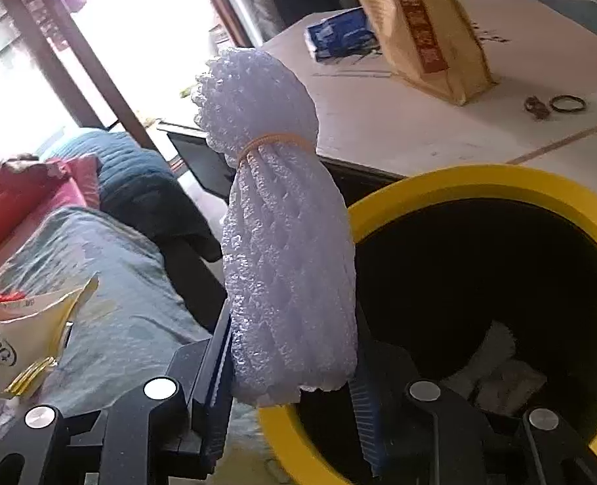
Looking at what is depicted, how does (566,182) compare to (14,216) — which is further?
(14,216)

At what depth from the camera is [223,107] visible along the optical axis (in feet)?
0.447

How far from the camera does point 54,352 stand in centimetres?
11.0

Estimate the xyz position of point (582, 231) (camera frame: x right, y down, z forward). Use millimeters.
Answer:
(201, -4, 234)

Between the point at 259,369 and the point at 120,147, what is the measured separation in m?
1.025

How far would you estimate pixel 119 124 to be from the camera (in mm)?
1688

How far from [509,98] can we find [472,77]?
6.3 centimetres

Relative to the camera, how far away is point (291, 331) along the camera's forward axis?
9.1 centimetres

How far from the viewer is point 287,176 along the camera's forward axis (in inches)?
4.53

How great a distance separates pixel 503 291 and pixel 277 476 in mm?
257

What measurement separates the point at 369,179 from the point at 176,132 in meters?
0.658

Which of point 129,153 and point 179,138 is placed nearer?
point 129,153

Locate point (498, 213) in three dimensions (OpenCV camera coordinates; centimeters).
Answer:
(16.0, -2.1, 29.3)

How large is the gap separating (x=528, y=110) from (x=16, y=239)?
30.39 inches

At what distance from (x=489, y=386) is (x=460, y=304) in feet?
0.336

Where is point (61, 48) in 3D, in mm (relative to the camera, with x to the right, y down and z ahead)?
(-1040, -829, 1386)

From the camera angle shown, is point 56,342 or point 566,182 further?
point 566,182

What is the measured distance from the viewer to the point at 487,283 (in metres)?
0.344

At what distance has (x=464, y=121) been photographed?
0.491m

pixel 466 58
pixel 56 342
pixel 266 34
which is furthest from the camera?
pixel 266 34

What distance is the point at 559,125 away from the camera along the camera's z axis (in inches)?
15.96

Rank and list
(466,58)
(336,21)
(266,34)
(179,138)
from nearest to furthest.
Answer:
1. (466,58)
2. (336,21)
3. (179,138)
4. (266,34)

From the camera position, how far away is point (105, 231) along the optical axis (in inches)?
18.14
